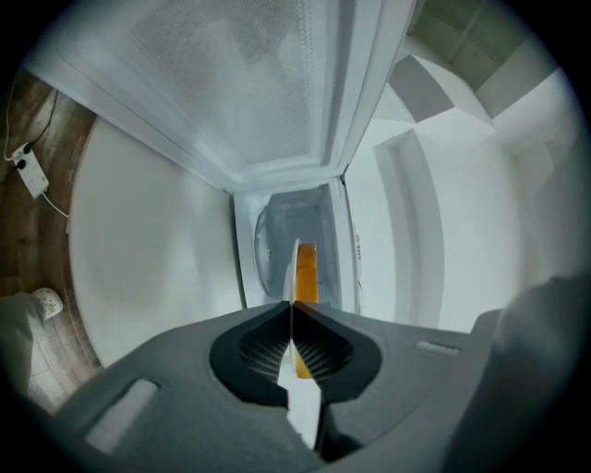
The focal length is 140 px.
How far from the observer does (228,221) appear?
0.969ft

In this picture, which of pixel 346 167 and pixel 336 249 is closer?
pixel 346 167

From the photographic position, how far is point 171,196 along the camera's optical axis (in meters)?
0.151

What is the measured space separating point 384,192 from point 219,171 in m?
0.686

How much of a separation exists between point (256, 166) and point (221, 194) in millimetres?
113

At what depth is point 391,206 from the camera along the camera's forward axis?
58.4 cm

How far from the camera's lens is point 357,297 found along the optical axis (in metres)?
0.262

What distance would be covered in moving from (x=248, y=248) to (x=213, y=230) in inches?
3.22

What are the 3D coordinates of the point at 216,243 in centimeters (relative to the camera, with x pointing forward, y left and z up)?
(24.9, 15.2, -1.6)

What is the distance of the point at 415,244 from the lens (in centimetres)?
56.7

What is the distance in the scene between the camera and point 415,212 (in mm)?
567

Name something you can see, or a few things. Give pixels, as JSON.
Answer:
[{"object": "plate", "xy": [288, 273]}, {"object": "food", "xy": [306, 270]}]

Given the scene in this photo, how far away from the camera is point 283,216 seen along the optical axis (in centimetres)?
54.0

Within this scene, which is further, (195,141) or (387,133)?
(387,133)

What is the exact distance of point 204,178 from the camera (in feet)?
0.705

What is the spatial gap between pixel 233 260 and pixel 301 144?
0.268 meters

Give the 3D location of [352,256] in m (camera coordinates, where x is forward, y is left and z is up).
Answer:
(0.263, -0.114, -0.042)

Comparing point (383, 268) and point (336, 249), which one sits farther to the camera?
point (383, 268)
